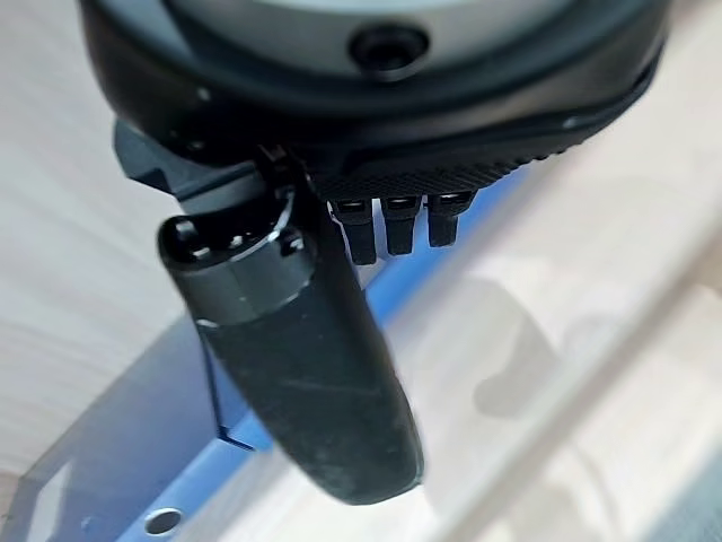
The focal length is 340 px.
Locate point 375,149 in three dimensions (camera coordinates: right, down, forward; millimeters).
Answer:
(2, -20, 52)

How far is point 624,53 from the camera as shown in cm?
4.2

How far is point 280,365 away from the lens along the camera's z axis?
64 mm

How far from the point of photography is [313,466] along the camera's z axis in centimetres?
8.1

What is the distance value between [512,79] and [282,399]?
6.5cm

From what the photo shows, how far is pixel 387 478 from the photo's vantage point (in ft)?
0.285

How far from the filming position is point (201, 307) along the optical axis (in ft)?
0.190

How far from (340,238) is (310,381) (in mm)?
29

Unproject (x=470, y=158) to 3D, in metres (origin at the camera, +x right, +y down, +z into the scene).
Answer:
(0.018, -0.020, 0.054)

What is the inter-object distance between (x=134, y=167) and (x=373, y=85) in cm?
4.5

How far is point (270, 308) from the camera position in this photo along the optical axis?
58 mm

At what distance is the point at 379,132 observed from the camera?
0.157ft

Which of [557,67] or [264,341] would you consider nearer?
[557,67]

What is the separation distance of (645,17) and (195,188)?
65 millimetres

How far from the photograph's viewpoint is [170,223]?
60 millimetres

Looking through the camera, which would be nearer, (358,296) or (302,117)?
(302,117)

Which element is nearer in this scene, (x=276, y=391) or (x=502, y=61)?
(x=502, y=61)

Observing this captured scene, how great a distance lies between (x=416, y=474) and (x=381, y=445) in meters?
0.021

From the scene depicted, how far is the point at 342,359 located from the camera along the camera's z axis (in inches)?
2.62

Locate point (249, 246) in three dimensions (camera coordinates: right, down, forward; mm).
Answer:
(-18, -6, 55)

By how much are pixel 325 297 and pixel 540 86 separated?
4.4 cm
